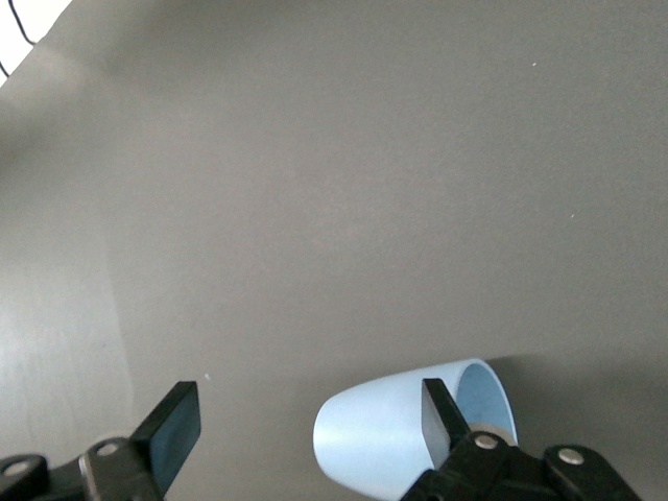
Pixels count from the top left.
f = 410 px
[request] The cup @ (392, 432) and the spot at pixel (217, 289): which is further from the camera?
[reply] The spot at pixel (217, 289)
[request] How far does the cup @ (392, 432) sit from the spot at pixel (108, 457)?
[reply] 117 mm
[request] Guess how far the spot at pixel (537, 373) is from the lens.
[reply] 232 mm
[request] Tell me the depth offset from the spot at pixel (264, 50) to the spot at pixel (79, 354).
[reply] 202 mm
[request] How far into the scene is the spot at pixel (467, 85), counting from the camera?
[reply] 243 mm
